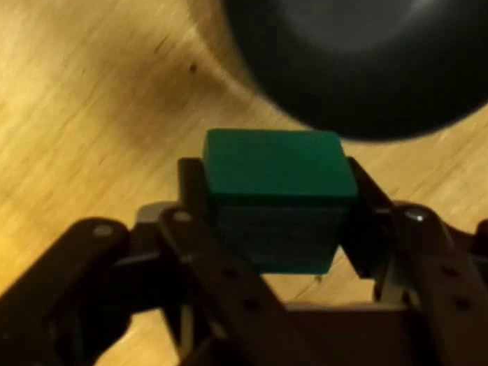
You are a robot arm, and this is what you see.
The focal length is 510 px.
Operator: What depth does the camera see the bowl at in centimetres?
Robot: 33.8 cm.
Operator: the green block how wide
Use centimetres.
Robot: 4.0 cm.
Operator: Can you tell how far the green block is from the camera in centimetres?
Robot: 14.9 cm.
